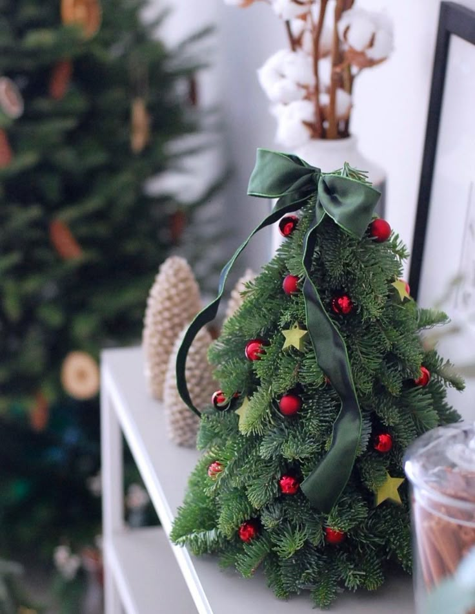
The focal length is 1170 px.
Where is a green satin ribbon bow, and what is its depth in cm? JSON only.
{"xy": [318, 320], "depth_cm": 104.0}
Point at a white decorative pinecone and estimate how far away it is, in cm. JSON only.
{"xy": [167, 318], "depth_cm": 149.2}
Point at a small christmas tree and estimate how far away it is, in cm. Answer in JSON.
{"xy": [317, 395], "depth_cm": 107.8}
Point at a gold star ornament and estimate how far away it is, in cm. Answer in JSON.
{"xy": [242, 412], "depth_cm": 111.0}
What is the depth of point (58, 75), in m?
2.018
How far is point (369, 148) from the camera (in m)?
1.584
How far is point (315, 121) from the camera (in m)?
1.377
